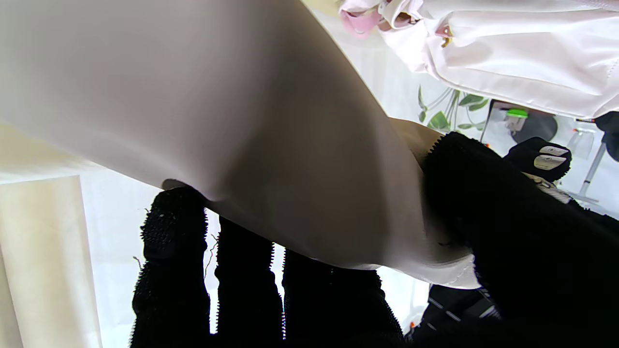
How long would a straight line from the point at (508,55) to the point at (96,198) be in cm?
60.9 centimeters
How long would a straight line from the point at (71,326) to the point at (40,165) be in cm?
23.4 centimeters
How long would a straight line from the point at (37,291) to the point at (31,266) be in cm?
3.7 centimeters
